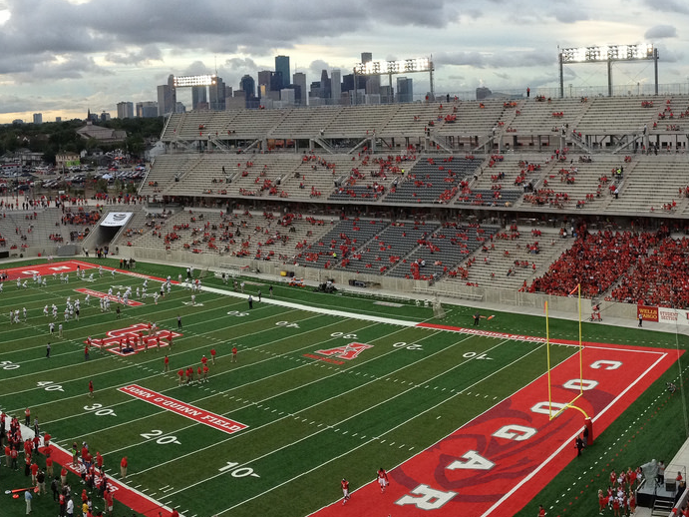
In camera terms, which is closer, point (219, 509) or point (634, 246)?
point (219, 509)

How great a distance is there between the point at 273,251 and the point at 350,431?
105ft

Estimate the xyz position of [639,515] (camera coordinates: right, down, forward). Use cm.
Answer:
(575, 498, 1976)

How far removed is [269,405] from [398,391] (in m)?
3.80

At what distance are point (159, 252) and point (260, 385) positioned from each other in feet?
105

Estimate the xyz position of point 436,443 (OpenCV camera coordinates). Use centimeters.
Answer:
(225, 447, 2485)

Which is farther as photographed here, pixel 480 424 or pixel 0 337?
pixel 0 337

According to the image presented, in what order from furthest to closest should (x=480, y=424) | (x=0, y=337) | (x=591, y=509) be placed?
(x=0, y=337) → (x=480, y=424) → (x=591, y=509)

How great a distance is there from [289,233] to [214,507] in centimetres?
3903

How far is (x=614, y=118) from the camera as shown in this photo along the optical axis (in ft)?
190

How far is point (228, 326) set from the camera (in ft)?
131

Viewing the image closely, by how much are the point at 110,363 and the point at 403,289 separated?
16391mm

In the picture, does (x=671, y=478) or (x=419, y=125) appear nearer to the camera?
(x=671, y=478)

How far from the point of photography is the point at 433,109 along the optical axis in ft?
222

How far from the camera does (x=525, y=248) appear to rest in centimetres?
4824

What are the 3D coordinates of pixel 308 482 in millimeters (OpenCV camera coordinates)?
(-746, 4853, 22443)

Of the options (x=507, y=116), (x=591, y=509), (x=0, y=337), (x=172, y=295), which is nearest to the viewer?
(x=591, y=509)

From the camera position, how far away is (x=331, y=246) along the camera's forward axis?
55199 mm

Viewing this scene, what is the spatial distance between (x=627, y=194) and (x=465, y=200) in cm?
918

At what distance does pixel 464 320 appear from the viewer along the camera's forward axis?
1564 inches

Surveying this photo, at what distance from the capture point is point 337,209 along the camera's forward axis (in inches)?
2429

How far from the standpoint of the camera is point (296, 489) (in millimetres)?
22033

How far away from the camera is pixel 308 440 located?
2537 centimetres
